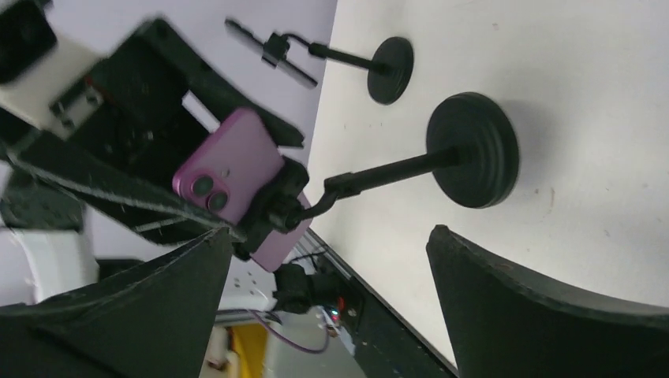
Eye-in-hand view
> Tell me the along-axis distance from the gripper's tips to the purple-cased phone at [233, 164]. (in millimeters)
Roughly 72 millimeters ahead of the tips.
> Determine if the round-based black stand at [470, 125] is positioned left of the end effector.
no
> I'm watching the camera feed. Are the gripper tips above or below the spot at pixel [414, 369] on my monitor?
The gripper tips appear above the spot at pixel [414, 369] in the photo.
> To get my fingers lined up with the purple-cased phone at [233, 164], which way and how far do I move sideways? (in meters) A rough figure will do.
0.06 meters left or so.
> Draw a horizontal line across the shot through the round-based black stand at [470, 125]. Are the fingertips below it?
Yes.
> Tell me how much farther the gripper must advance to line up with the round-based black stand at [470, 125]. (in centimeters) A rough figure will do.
About 16 centimeters, forward only.
